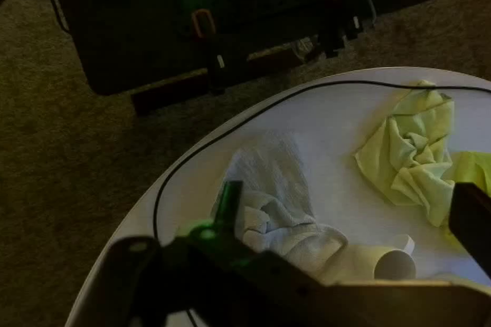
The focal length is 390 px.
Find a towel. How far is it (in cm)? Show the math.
Position in the image: (404, 162)
Edge pixels: (388, 200), (453, 121)
Apparent size = sqrt((453 - 388)**2 + (200 - 121)**2) = 102 px
True size ~ 19.6 cm
Depth = focal length * true size / apparent size = 390 * 19.6 / 102 = 74.9 cm
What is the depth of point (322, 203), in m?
0.73
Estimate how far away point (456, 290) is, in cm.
9.4
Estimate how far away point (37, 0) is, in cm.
131.6
